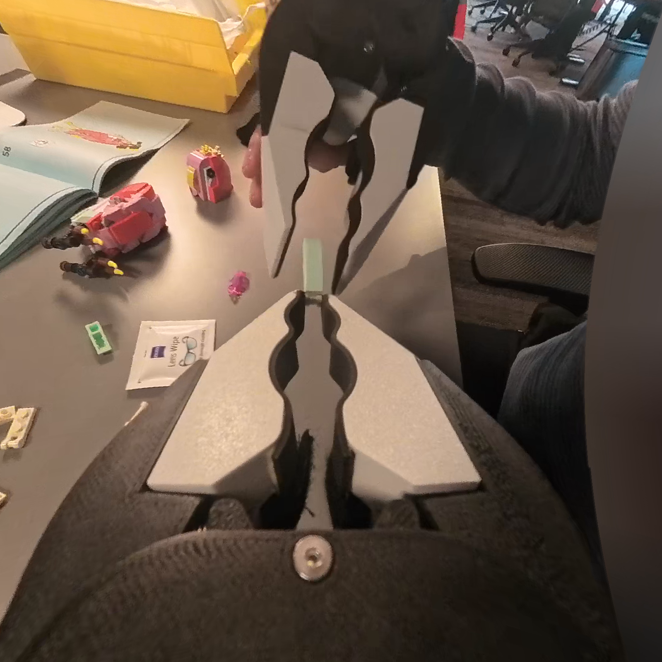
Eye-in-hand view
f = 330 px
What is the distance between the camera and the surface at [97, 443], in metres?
0.179 metres
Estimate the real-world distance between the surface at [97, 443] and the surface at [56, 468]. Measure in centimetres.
2.0 centimetres
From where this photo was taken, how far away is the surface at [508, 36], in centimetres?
422.5 centimetres
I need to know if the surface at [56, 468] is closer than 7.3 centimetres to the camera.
no
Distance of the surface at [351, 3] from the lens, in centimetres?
15.4 centimetres
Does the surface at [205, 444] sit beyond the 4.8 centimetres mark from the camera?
yes
